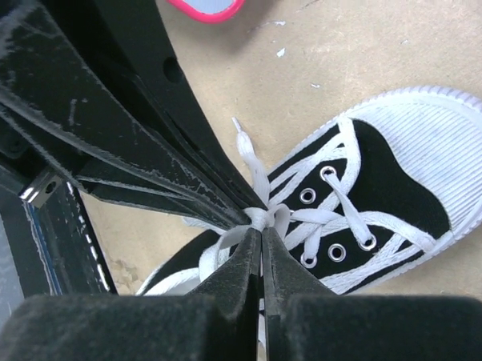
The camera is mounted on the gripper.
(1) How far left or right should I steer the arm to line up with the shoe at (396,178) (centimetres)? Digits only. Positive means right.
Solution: 6.5
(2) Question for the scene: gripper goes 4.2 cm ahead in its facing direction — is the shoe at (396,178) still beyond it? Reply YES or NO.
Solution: NO.
